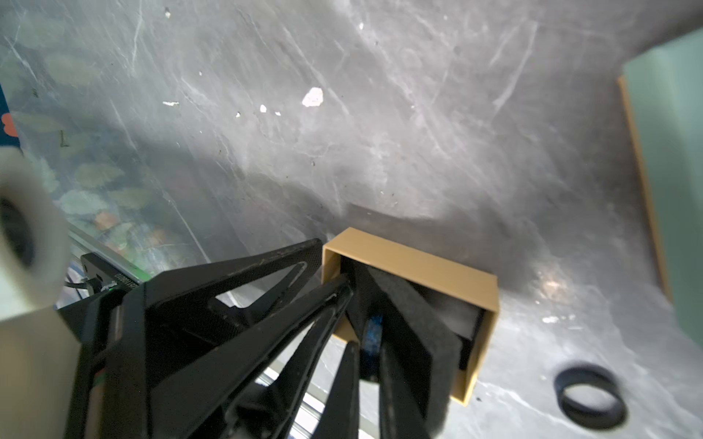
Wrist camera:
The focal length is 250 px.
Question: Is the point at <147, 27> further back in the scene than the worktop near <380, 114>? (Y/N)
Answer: Y

